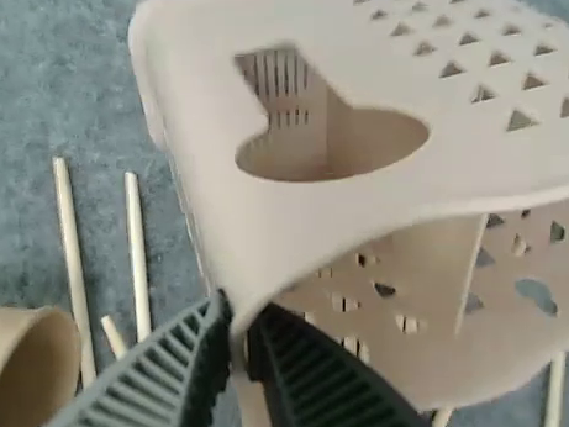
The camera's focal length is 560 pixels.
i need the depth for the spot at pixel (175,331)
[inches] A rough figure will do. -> The spot at pixel (175,331) sits about 4 in away.
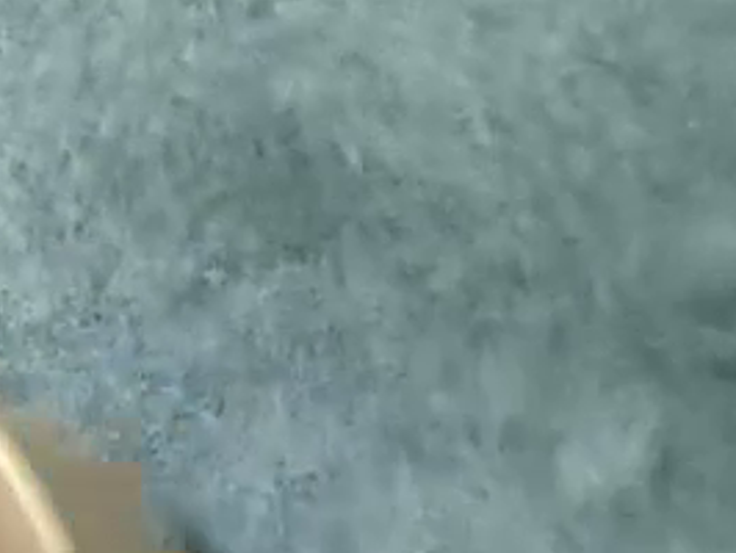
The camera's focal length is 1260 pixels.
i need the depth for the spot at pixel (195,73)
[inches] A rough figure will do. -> The spot at pixel (195,73) sits about 9 in away.
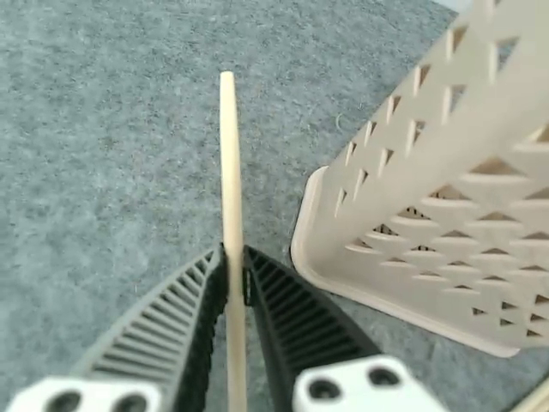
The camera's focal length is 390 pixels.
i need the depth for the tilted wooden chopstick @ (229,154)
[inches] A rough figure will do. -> The tilted wooden chopstick @ (229,154) sits about 5 in away.
